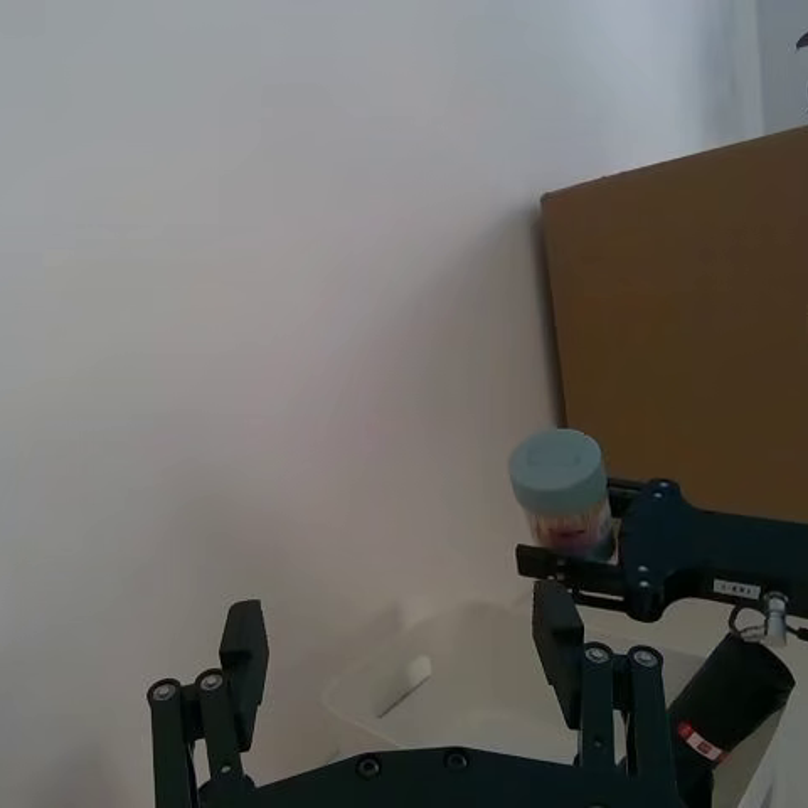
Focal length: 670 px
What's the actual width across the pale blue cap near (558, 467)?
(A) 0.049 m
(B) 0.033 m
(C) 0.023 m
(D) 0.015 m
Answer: (A)
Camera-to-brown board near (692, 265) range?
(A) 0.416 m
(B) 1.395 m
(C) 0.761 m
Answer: (C)
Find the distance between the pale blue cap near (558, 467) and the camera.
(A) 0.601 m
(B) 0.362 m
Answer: (B)
